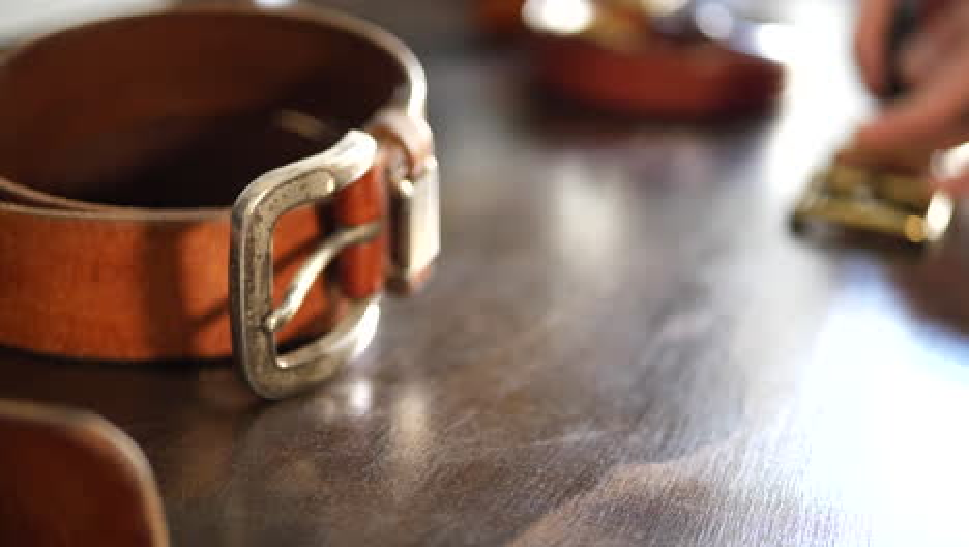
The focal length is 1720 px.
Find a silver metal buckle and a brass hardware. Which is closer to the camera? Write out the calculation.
Silver metal buckle: at (261, 272), depth ~ 41.9 cm
Brass hardware: at (874, 204), depth ~ 55.4 cm
Comparison: 41.9 < 55.4
Answer: silver metal buckle
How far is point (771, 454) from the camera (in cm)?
44.1
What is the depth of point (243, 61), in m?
0.529
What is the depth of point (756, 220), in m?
0.560
